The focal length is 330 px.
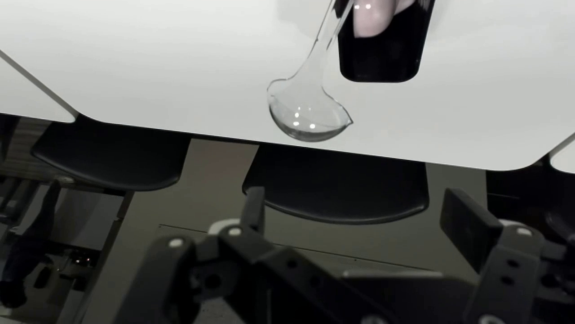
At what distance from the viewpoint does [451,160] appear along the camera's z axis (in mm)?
594

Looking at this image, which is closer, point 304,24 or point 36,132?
point 304,24

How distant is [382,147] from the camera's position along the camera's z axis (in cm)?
60.6

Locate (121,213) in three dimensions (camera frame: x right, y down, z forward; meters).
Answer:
(-1.075, 0.321, 2.100)

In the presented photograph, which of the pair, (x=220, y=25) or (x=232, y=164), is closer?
(x=220, y=25)

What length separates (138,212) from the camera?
202.1 cm

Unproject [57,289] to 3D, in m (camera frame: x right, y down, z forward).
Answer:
(-2.525, 1.367, 3.582)

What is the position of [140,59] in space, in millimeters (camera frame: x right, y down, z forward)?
(-230, -159, 506)

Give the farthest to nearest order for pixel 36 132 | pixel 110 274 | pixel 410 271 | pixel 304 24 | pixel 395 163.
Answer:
pixel 36 132 > pixel 110 274 > pixel 410 271 > pixel 395 163 > pixel 304 24

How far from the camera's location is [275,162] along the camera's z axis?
886mm

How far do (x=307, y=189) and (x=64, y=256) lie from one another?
3984 millimetres

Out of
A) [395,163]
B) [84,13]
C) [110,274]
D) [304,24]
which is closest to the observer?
[304,24]

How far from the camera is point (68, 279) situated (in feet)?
11.851

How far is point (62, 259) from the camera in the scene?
3.710 meters

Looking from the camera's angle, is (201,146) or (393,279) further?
(201,146)

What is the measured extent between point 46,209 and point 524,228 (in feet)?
14.716

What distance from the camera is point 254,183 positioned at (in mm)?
872

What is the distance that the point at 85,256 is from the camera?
3675mm

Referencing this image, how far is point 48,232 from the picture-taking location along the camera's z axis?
3556 millimetres

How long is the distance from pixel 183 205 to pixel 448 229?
1.999 metres

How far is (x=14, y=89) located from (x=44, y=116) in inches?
4.03

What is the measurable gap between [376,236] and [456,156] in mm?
1188

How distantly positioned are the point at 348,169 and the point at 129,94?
1.689 feet
